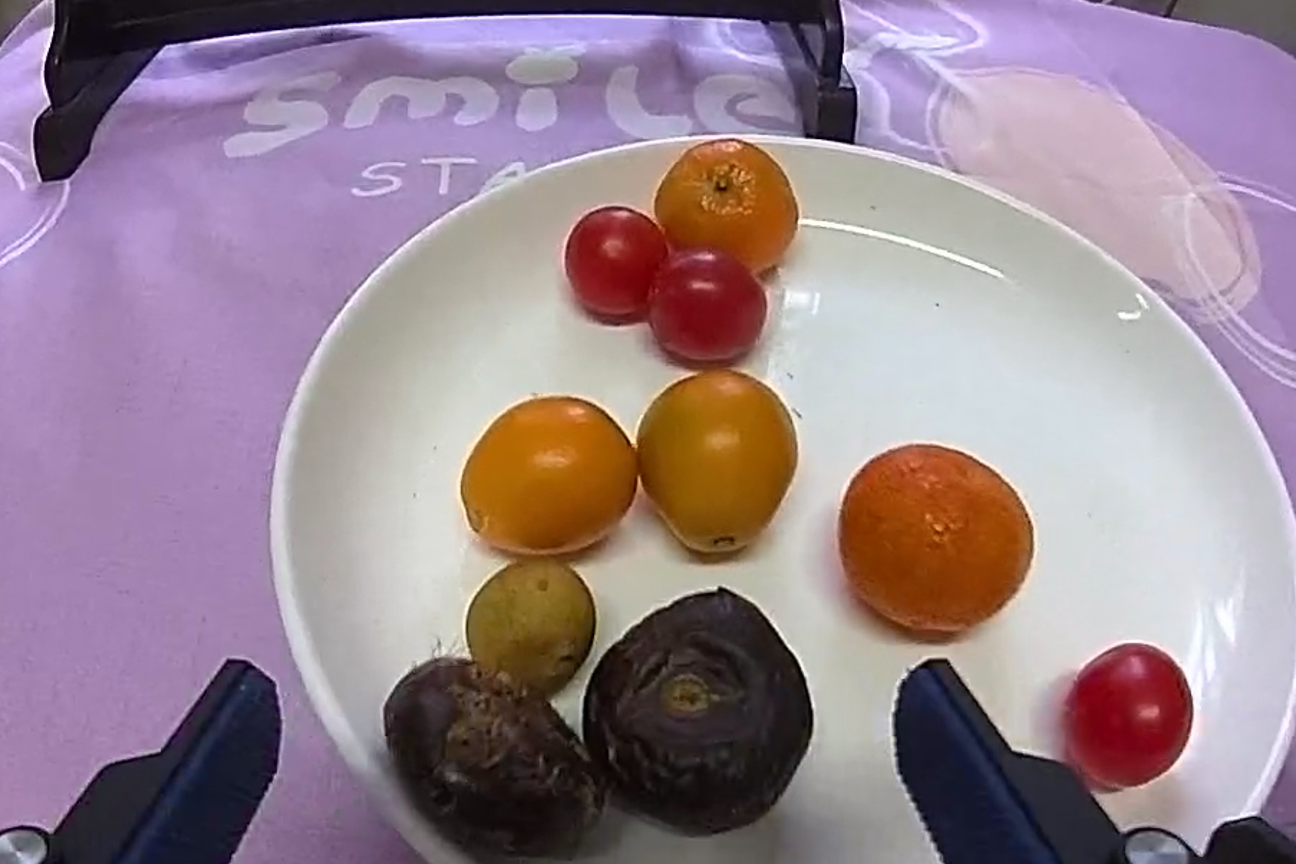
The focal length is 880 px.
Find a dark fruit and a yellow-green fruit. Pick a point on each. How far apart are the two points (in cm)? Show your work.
Dark fruit: at (696, 711), depth ~ 15.7 cm
Yellow-green fruit: at (528, 620), depth ~ 16.9 cm
Offset across the image ~ 3.5 cm
Depth offset = 16.9 - 15.7 = 1.2 cm
Straight-line distance = sqrt(offset across the image**2 + depth offset**2) = sqrt(3.5**2 + 1.2**2) = 3.7 cm
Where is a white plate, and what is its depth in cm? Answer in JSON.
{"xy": [936, 309], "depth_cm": 26.1}
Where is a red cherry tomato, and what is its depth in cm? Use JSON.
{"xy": [1127, 698], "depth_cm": 15.0}
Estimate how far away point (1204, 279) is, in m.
0.283
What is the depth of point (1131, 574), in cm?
19.8
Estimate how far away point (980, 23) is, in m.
0.404
